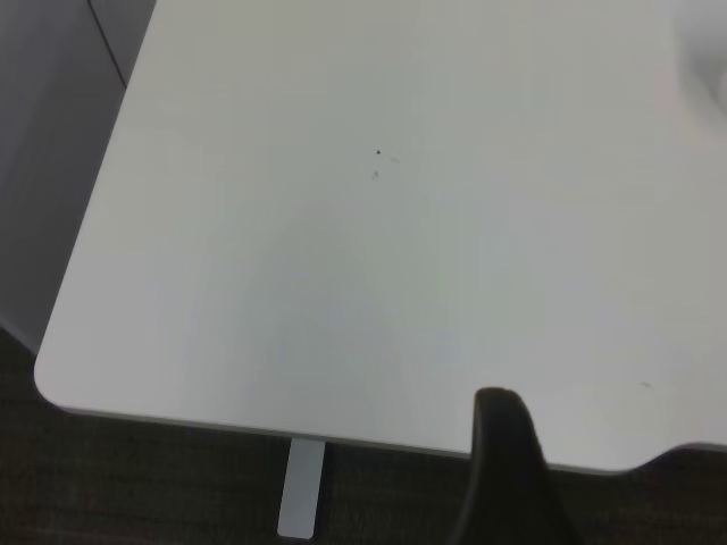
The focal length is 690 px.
Which is the more distant of the spot at (172, 475) and the spot at (415, 375)? Reply in plain English.

The spot at (172, 475), it's more distant.

how far away is the spot at (620, 181) from the camera in this shot
Reply in plain English.

Its depth is about 562 mm.

I'm trying to figure out if the spot at (286, 459) or the spot at (489, 200) is closer to the camera. Which? Reply in plain English.

The spot at (489, 200) is closer.

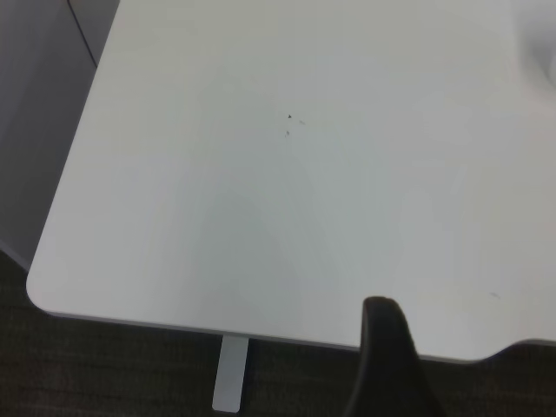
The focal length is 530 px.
Which is the more distant of the spot at (501, 47) and the spot at (222, 234)? Reply in plain English.

The spot at (501, 47), it's more distant.

how far away is the spot at (428, 23) from the camera in this shot
Reply in plain English.

Its depth is about 633 mm.

I'm trying to figure out if the spot at (352, 197) or the spot at (96, 364) is closer to the camera. Which? Reply in plain English.

The spot at (352, 197) is closer.

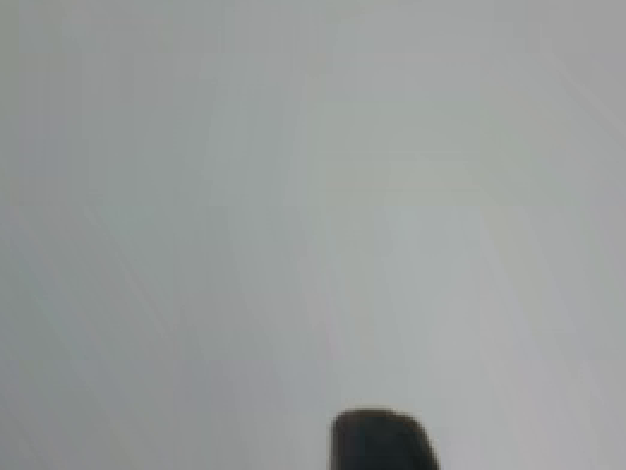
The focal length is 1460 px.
how far away is the spot at (190, 8) from the camera in this shot
Reply in plain English.

Its depth is about 451 mm.

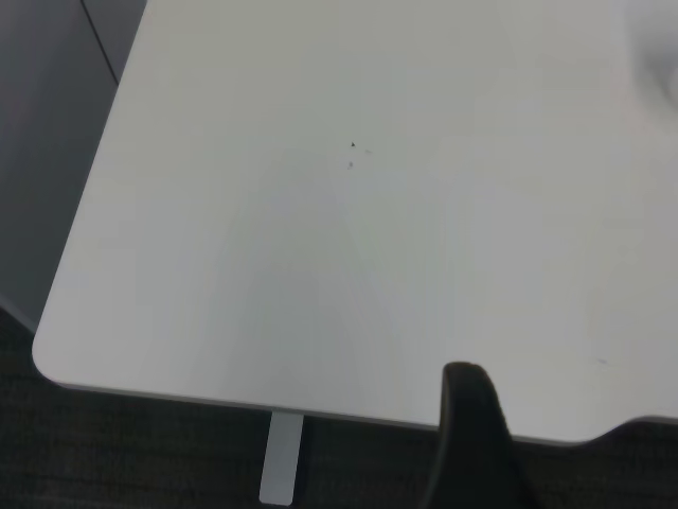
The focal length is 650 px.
how far away is the spot at (382, 334) from the camera in this shot
Reply in plain English.

Its depth is about 496 mm.

